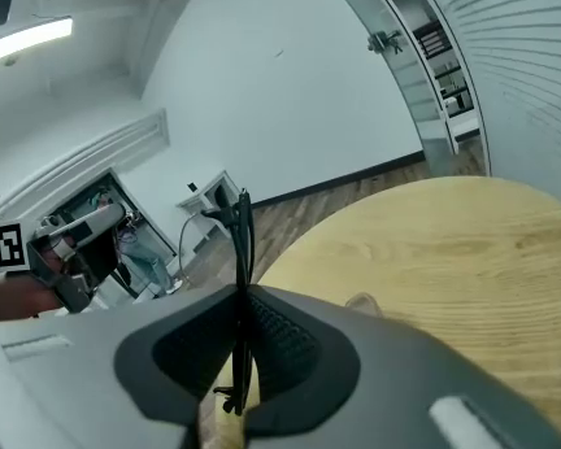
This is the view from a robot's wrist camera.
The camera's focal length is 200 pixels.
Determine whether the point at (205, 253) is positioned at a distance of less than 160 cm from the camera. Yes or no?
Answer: No
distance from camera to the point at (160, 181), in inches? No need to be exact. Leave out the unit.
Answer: 100
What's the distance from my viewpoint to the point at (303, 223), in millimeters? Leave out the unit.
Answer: 1815
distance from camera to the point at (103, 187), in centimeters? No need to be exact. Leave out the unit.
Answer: 206
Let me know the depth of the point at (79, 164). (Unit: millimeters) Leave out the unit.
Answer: 1539
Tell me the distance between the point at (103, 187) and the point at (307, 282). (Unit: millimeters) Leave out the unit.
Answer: 3092
